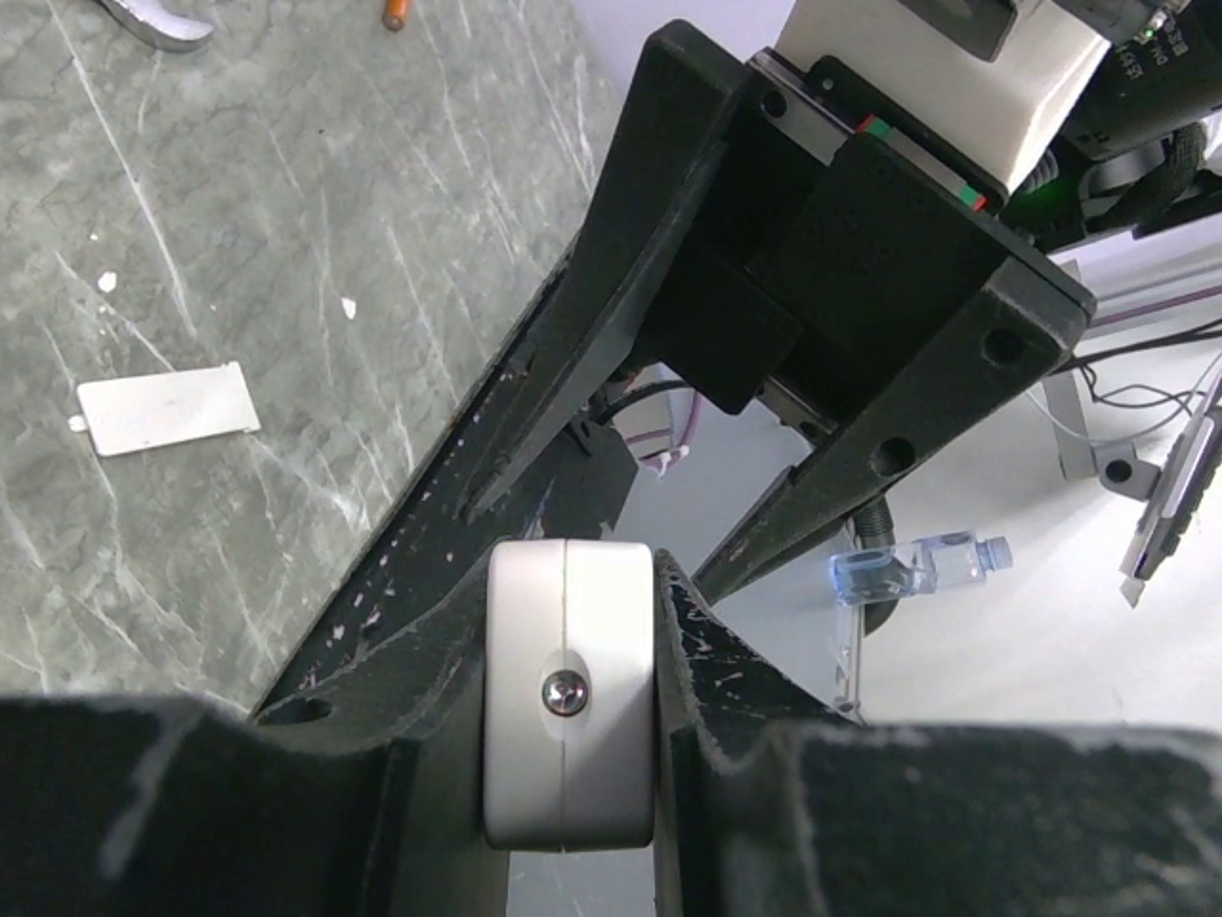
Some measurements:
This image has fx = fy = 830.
The estimate for the length of the flat white cover plate at pixel (167, 405) is 6 centimeters.
In camera coordinates, the flat white cover plate at pixel (167, 405) has a depth of 28 centimeters.
